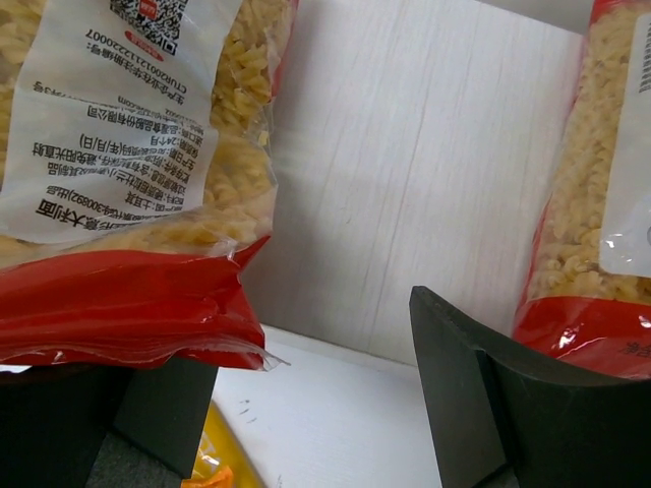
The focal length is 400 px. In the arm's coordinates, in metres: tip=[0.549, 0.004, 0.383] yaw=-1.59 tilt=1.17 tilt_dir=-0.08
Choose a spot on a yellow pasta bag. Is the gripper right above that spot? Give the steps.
Yellow pasta bag: at (96, 282)
Going straight down, the gripper lands at: (315, 298)
Error right in the picture: about -0.048 m
Error up in the picture: about -0.011 m (as if seen from straight overhead; perspective puts the point's pixel above the landing spot)
Picture right, in the arm's axes = (cos(yaw), sin(yaw)) = (cos(-1.59), sin(-1.59)) = (-0.019, -1.000)
Picture up, in the arm's axes = (-sin(yaw), cos(yaw)) = (1.000, -0.019)
Move = error right * picture right + error up * picture up = -0.048 * (-0.019, -1.000) + (-0.011) * (1.000, -0.019) = (-0.010, 0.048) m
New position = tip + move = (0.549, 0.004) + (-0.010, 0.048) = (0.539, 0.052) m
Distance to move = sqrt((-0.010)^2 + 0.048^2) = 0.049 m
Lined up (within 0.02 m)? 0.049 >= 0.02, so no
